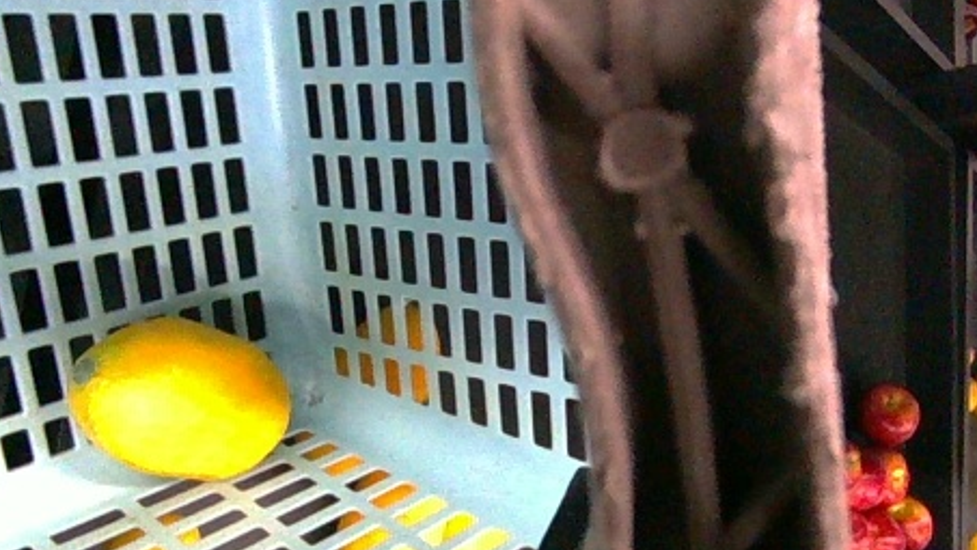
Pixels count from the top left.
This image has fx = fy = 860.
> Is the lemon more than 12cm wide, edge to edge? (Y/N)
N
> what is distance between the lemon at x=177, y=397 and the basket at x=87, y=65
(in centimeters) Tell me briefly.
approx 11.4cm
